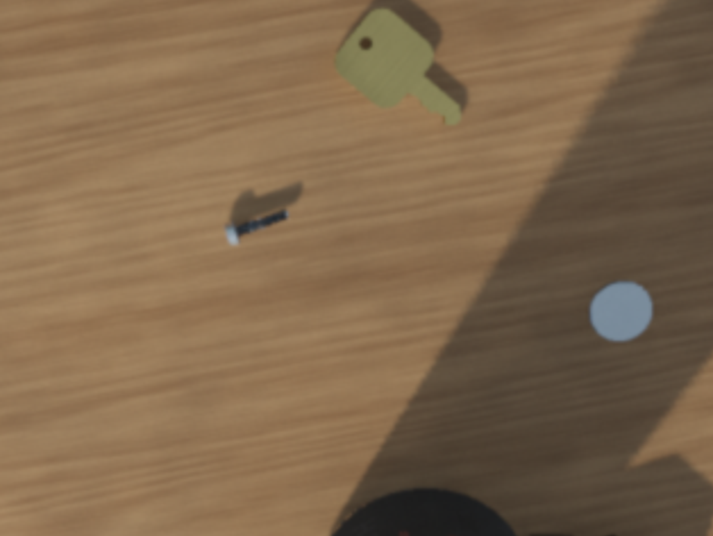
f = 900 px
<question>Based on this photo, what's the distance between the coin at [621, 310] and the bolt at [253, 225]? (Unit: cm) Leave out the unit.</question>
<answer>12.3</answer>
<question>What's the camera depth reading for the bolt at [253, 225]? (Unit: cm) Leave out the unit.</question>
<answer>28.1</answer>
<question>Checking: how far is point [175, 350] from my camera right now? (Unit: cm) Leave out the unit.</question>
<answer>29.5</answer>
